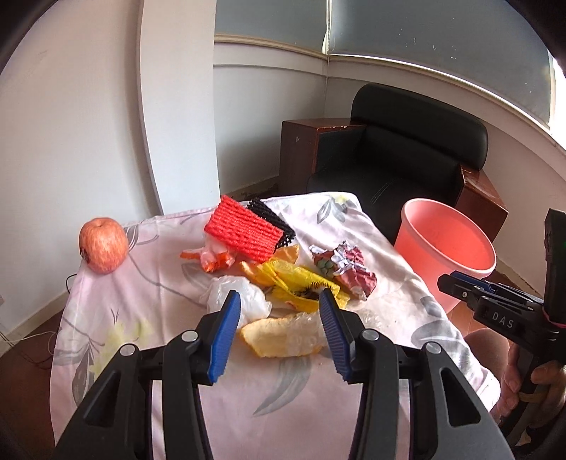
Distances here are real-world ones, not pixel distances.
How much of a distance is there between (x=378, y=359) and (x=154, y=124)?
2.657 feet

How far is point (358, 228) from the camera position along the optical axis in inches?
13.88

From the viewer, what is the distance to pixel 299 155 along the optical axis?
0.837 metres

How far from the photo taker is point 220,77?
81.2 centimetres

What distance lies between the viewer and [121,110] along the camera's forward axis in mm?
518

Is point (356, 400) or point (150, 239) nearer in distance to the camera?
point (356, 400)

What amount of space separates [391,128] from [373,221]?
663mm

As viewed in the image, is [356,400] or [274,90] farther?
[274,90]

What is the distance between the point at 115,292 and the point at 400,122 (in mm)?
1290

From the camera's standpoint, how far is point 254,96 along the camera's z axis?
101.0 centimetres

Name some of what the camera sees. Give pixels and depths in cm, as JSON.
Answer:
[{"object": "bin", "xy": [446, 248], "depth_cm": 41.6}, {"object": "cloth-covered table", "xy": [177, 315], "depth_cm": 21.6}, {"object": "black armchair", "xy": [407, 152], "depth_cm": 89.5}, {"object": "apple", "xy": [103, 245], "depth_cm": 22.0}]

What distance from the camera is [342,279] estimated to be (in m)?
0.232

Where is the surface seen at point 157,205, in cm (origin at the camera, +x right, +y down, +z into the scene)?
(-54.6, -15.1, 83.9)

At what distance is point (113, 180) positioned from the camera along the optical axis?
63.8 cm

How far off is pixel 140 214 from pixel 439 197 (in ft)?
4.398

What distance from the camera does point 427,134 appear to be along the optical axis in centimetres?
83.2

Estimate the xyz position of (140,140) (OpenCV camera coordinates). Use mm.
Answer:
(-536, -377, 640)

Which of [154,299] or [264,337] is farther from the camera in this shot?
[154,299]
